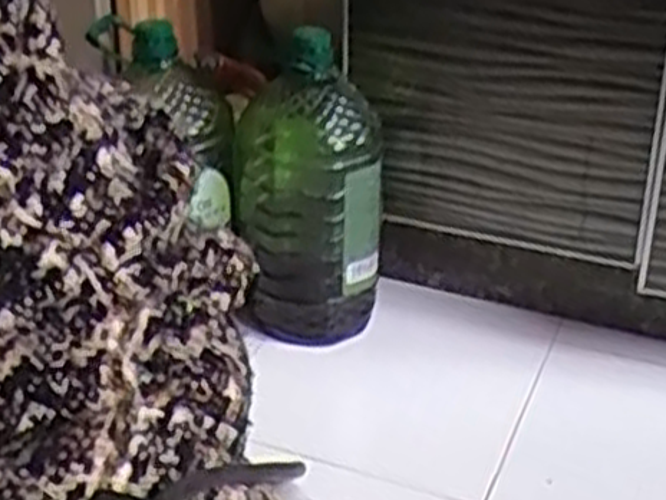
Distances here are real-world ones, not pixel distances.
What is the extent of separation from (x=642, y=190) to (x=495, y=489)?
0.349 metres

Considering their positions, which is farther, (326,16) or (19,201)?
(326,16)

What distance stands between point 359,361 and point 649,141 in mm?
394

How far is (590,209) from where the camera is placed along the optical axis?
1165 millimetres

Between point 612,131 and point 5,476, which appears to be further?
point 612,131

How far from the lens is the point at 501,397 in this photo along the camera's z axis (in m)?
1.158

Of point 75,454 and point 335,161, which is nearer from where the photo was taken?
point 75,454

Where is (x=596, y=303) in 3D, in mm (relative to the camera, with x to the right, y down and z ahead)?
(301, 61, 1227)

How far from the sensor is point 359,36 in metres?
1.180

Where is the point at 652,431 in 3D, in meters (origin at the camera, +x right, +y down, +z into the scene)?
(0.326, 0.185, 1.102)

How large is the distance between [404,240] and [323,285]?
161 millimetres

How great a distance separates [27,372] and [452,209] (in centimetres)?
98.5

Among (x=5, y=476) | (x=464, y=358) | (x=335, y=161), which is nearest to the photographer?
(x=5, y=476)

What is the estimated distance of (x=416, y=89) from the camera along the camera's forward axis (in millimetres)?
1128

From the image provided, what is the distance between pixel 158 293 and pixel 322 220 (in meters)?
0.858

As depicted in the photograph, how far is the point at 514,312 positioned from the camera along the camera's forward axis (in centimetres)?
126.8

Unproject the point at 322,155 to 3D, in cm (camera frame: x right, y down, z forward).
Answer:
(-1.1, -9.7, 109.4)

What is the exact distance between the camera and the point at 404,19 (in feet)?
3.694

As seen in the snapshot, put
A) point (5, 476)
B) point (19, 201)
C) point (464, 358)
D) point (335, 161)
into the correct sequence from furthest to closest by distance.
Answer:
point (464, 358) → point (335, 161) → point (19, 201) → point (5, 476)

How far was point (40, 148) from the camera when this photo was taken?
0.252 m

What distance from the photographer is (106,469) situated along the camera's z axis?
238 millimetres

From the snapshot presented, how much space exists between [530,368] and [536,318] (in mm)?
101

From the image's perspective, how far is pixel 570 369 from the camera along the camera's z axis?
116.4 cm
